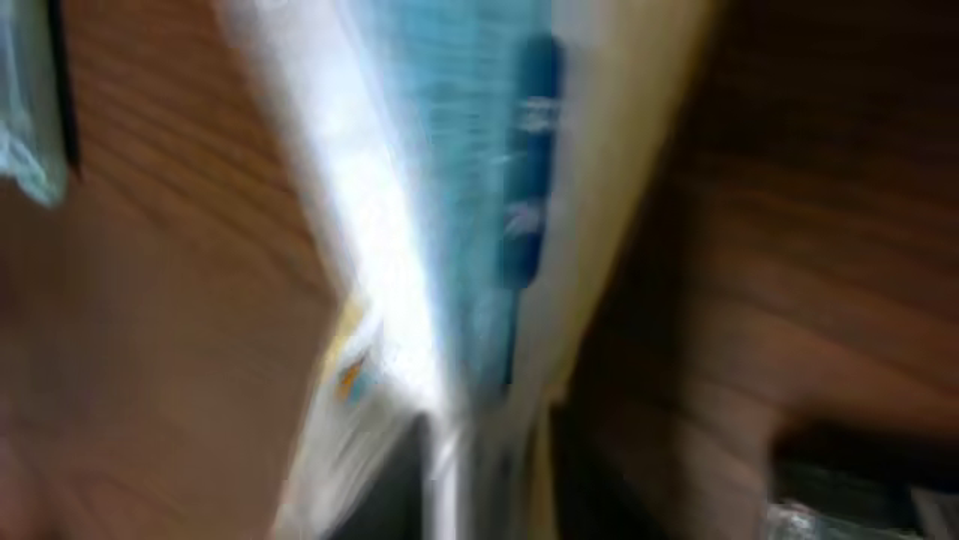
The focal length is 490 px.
| fingers to the bag at (451, 225) forward along the tool axis | 5 cm |
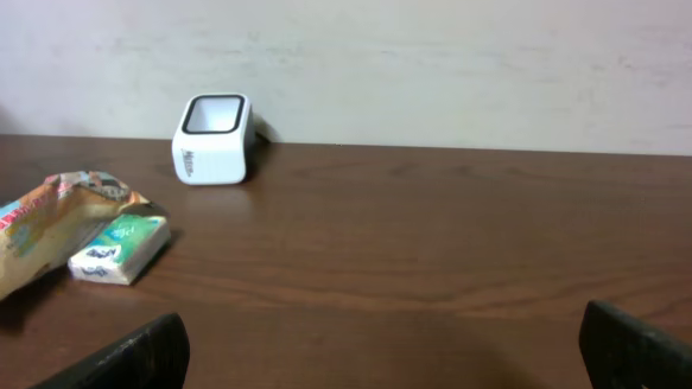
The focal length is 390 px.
| fingers to the bag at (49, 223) forward along the tool axis | 22 cm |
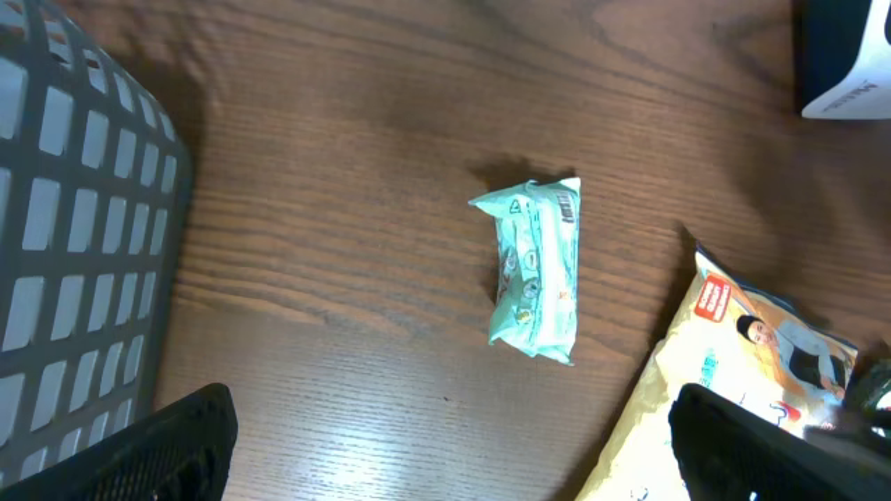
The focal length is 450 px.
| fingers to the small teal pack at (536, 265) forward along the tool axis | 18 cm |
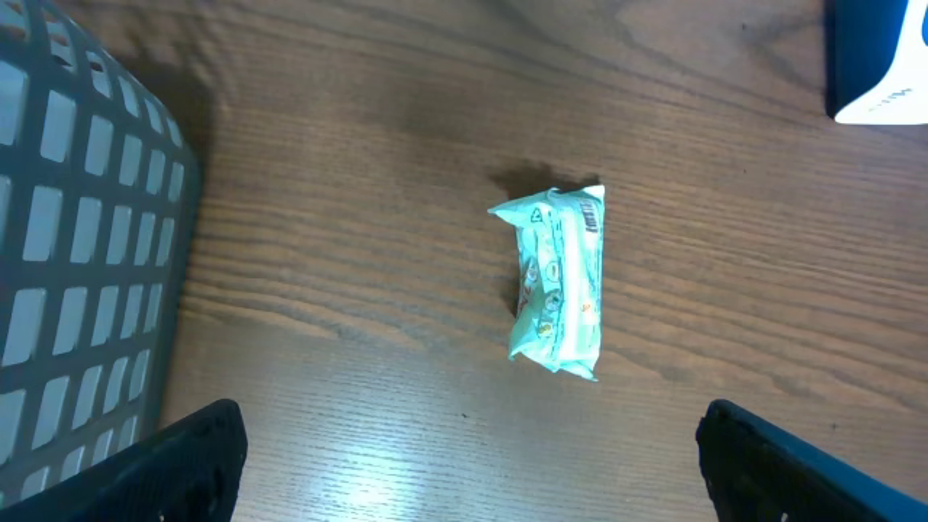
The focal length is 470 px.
| fingers to the grey lattice basket at (73, 290) forward along the tool axis | 9 cm |
